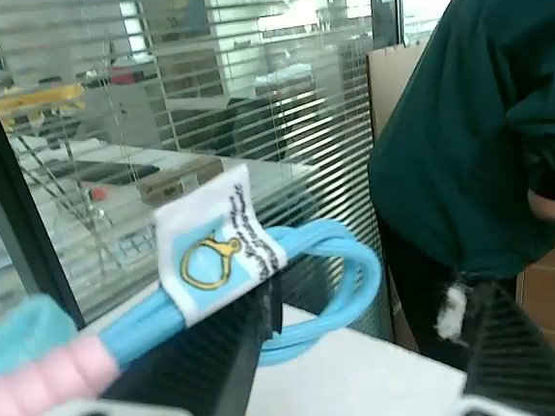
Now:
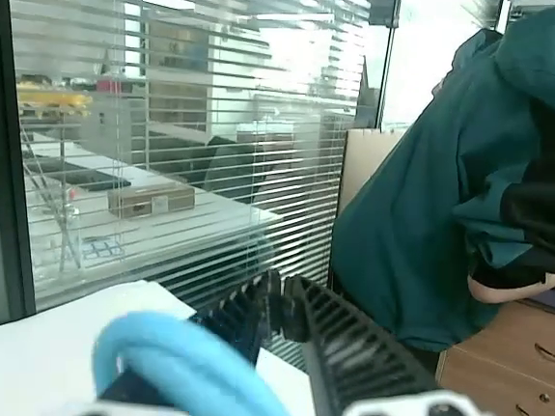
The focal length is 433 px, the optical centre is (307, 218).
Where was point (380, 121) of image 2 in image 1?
[402, 34]
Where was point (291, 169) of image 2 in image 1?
[317, 112]
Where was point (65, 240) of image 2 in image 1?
[99, 243]
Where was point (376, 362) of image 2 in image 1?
on the gripper
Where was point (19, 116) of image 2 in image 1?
[9, 129]
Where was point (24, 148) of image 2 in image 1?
[28, 158]
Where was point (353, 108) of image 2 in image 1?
[369, 29]
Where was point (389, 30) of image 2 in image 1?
out of view
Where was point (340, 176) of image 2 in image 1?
[369, 107]
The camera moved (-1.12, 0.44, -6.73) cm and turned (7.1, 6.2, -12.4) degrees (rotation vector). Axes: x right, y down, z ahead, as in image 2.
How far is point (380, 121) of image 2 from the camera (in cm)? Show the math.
Match in image 1: (402, 34)
Lens distortion: small
With the camera's turn undone = (402, 34) rotated by (-7.1, -6.2, 12.4) degrees = (381, 115)
Disparity in y = 115 - 121 = -6 px, too small to triangulate
Depth by eye ≈ 124.8 cm
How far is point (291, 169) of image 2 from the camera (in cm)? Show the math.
Match in image 1: (317, 112)
Lens distortion: small
With the camera's turn undone = (317, 112) rotated by (-7.1, -6.2, 12.4) degrees = (287, 167)
Disparity in x = 287 - 291 = -4 px, too small to triangulate
Depth by eye ≈ 102.8 cm
